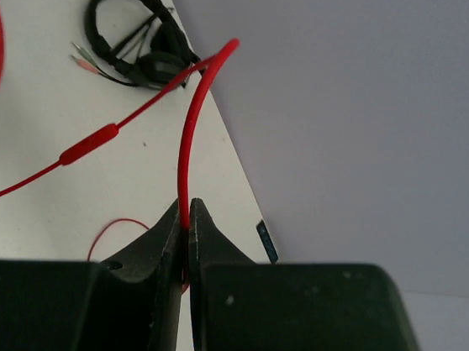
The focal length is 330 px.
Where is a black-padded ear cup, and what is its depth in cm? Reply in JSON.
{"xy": [170, 39], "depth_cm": 55.2}
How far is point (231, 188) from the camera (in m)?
0.701
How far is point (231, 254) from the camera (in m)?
0.086
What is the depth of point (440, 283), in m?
0.582
